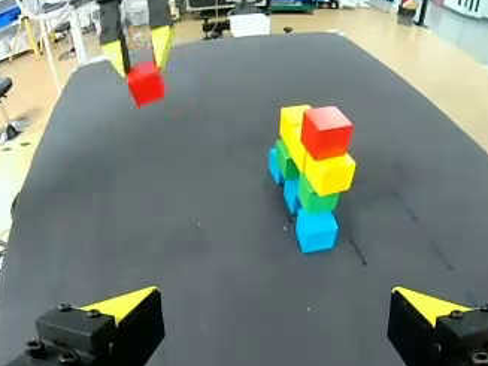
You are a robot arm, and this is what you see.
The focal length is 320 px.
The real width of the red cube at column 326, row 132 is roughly 0.04 m.
